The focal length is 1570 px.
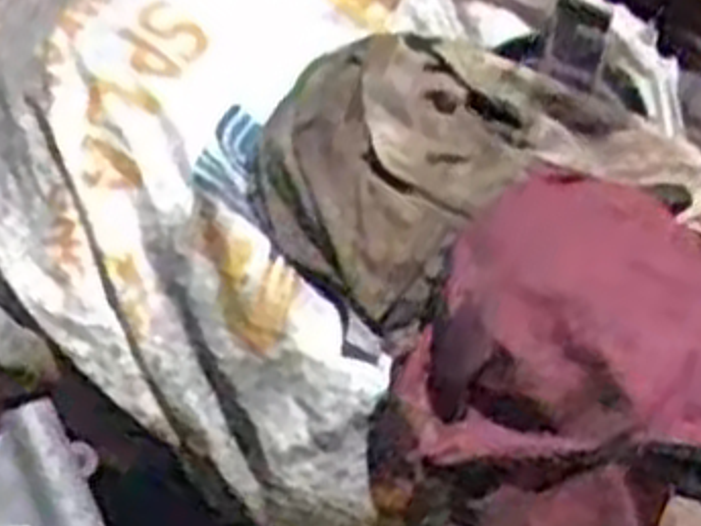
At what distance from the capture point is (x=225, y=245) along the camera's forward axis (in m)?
0.959

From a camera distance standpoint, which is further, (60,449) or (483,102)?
(483,102)

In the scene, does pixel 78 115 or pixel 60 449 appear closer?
pixel 60 449

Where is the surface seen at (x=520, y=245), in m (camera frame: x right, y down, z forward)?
(0.100, -0.010, 0.922)

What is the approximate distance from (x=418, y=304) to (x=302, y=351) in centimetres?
7.7

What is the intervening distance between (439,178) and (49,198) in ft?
0.805

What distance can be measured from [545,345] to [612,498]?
0.328 feet

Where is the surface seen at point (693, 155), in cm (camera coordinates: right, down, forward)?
(23.7, -7.4, 107.9)

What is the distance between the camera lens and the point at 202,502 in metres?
0.998

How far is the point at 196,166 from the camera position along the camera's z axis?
972 millimetres

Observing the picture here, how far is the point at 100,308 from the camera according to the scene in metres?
0.979

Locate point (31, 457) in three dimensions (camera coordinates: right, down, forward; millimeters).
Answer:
(-141, 86, 697)

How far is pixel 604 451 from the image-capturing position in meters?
0.878

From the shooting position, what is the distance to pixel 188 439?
0.983 metres

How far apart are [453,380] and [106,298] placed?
0.229m

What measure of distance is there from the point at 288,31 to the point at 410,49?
134 mm

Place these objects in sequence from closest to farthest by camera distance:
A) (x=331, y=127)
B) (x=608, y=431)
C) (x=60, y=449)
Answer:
(x=60, y=449)
(x=608, y=431)
(x=331, y=127)

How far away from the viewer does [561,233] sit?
3.039ft

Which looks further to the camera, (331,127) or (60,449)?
(331,127)

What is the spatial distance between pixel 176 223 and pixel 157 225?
12mm

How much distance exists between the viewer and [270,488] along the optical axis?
97.1 centimetres

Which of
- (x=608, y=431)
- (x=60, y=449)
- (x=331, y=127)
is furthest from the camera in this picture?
(x=331, y=127)

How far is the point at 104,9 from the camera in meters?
1.040
